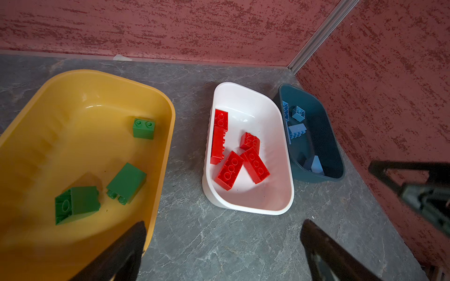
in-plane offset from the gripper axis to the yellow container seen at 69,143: 8.9 in to the left, 0.9 in down
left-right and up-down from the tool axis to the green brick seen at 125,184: 5.1 in to the left, 2.3 in down
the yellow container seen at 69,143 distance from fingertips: 10.7 in
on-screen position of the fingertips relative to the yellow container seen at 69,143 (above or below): below
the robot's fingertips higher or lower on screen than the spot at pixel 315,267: higher
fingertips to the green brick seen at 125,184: 6.9 in
